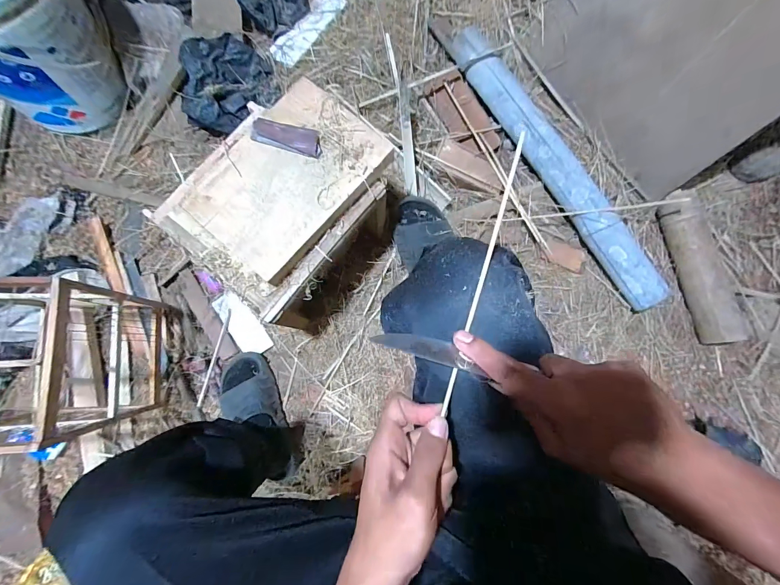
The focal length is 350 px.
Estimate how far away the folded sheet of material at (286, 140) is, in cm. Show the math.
Edges: (251, 130), (320, 146)
Physical size ≈ 10.9 cm
Apparent size = √((320 − 251)² + (146 − 130)²) = 71 px
Distance from the camera = focal length × physical size ÷ apparent size = 350 × 10.9 ÷ 71 = 53.7 cm
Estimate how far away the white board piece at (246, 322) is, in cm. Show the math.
Edges: (222, 294), (261, 353)
Physical size ≈ 16.0 cm
Apparent size = √((261 − 222)² + (353 − 294)²) = 71 px
Distance from the camera = focal length × physical size ÷ apparent size = 350 × 16.0 ÷ 71 = 78.9 cm
